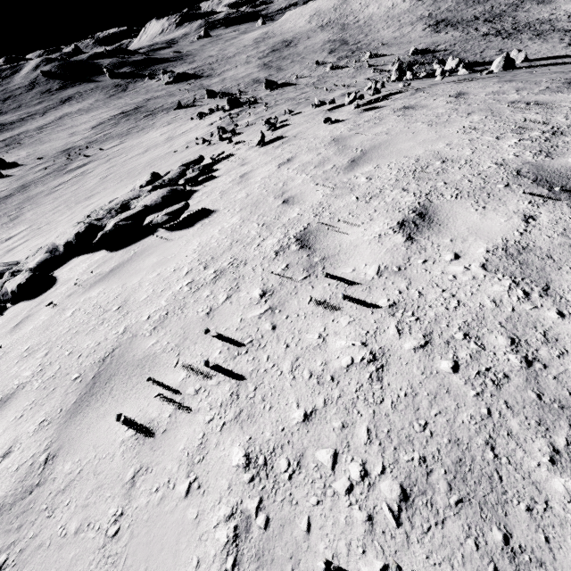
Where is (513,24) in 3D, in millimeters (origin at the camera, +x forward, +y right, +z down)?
(45562, 36379, -41647)

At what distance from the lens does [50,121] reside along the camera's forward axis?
55.7m

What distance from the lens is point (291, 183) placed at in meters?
4.75

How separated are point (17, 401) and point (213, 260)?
2.14 meters

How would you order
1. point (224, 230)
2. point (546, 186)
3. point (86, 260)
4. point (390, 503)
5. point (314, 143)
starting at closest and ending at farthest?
point (390, 503)
point (546, 186)
point (224, 230)
point (86, 260)
point (314, 143)

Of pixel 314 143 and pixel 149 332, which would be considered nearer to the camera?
pixel 149 332

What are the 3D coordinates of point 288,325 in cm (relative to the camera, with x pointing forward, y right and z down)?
(201, 2, 28)

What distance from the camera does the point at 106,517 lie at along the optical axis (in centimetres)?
138

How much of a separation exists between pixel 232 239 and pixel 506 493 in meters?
3.34

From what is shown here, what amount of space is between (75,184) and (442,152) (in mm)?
25767

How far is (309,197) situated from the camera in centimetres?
394

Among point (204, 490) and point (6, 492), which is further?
point (6, 492)

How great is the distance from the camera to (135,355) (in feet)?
7.80

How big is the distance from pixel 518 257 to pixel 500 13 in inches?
3224

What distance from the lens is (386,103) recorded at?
7984 millimetres

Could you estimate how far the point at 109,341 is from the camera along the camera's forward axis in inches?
107

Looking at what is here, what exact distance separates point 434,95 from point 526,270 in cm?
732

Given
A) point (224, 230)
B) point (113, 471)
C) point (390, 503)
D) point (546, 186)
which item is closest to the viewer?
point (390, 503)

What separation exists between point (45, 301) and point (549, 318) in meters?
5.85

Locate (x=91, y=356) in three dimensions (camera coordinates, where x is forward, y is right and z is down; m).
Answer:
(2.61, -1.77, 0.65)

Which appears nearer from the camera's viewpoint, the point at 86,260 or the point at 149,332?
the point at 149,332

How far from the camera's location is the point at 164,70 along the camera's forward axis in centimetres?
7012

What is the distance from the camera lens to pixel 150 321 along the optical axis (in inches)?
108
